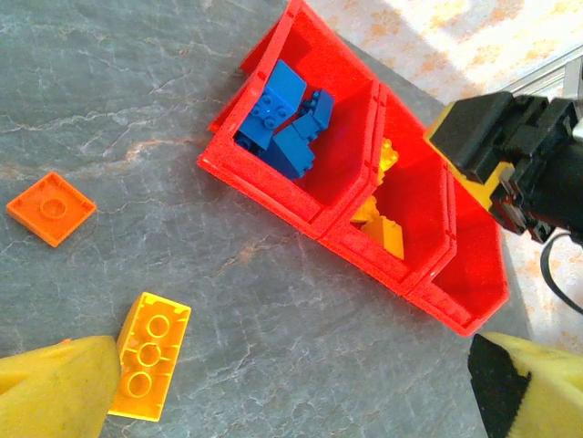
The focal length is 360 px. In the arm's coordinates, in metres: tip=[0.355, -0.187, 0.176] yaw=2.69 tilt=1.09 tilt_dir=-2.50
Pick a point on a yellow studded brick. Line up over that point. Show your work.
Yellow studded brick: at (150, 365)
Spot straight below the gripper: (110, 374)
Offset right in the image ≈ 0.016 m
Offset up in the image ≈ 0.004 m
Image right, in the arm's axes = (cos(yaw), sin(yaw)) = (cos(2.69), sin(2.69)) = (-0.900, 0.436)
Image up, in the arm's axes = (-sin(yaw), cos(yaw)) = (-0.436, -0.900)
Move = offset right * image right + offset up * image up = 0.016 * (-0.900, 0.436) + 0.004 * (-0.436, -0.900) = (-0.016, 0.003) m
Target = tip + move = (0.355, -0.187) + (-0.016, 0.003) = (0.339, -0.184) m
Distance to move = sqrt((-0.016)^2 + 0.003^2) = 0.016 m
Lined up before moving (within 0.02 m)? 0.016 < 0.02, so yes
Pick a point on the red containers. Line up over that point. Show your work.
Red containers: at (273, 182)
Spot straight below the gripper: (110, 374)
Offset right in the image ≈ 0.081 m
Offset up in the image ≈ 0.138 m
Image right, in the arm's axes = (cos(yaw), sin(yaw)) = (cos(2.69), sin(2.69)) = (-0.900, 0.436)
Image up, in the arm's axes = (-sin(yaw), cos(yaw)) = (-0.436, -0.900)
Move = offset right * image right + offset up * image up = 0.081 * (-0.900, 0.436) + 0.138 * (-0.436, -0.900) = (-0.133, -0.089) m
Target = tip + move = (0.355, -0.187) + (-0.133, -0.089) = (0.222, -0.276) m
Distance to move = sqrt((-0.133)^2 + (-0.089)^2) = 0.160 m
Lined up before moving (within 0.02 m)? 0.160 >= 0.02, so no
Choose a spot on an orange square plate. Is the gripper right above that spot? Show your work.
Orange square plate: at (52, 208)
Spot straight below the gripper: (110, 374)
Offset right in the image ≈ -0.052 m
Offset up in the image ≈ 0.086 m
Image right, in the arm's axes = (cos(yaw), sin(yaw)) = (cos(2.69), sin(2.69)) = (-0.900, 0.436)
Image up, in the arm's axes = (-sin(yaw), cos(yaw)) = (-0.436, -0.900)
Move = offset right * image right + offset up * image up = -0.052 * (-0.900, 0.436) + 0.086 * (-0.436, -0.900) = (0.009, -0.100) m
Target = tip + move = (0.355, -0.187) + (0.009, -0.100) = (0.364, -0.287) m
Distance to move = sqrt(0.009^2 + (-0.100)^2) = 0.100 m
Lined up (within 0.02 m)? 0.100 >= 0.02, so no
